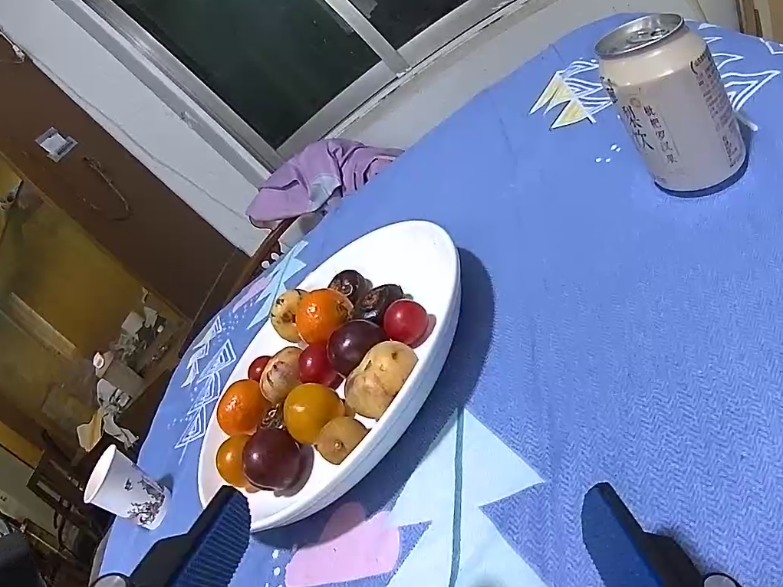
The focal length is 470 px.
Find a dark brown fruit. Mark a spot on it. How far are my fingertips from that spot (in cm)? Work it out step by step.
Where the fingertips would meet: at (422, 493), depth ≈ 12.9 cm
Dark brown fruit: at (353, 340), depth ≈ 28.2 cm
Forward = object depth - fingertip depth = 28.2 - 12.9 = 15.3 cm
Right of the fingertips ≈ -4.0 cm
Down from the fingertips ≈ -5.0 cm
Straight-line distance = sqrt(forward^2 + right^2 + down^2) = sqrt(15.3^2 + (-4.0)^2 + (-5.0)^2) = 16.6 cm
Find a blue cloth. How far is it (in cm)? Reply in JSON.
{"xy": [715, 357], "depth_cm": 16.4}
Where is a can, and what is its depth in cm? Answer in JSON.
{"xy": [655, 67], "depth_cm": 17.0}
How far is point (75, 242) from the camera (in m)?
1.061
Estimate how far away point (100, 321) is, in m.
1.333
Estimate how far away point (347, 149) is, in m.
1.063
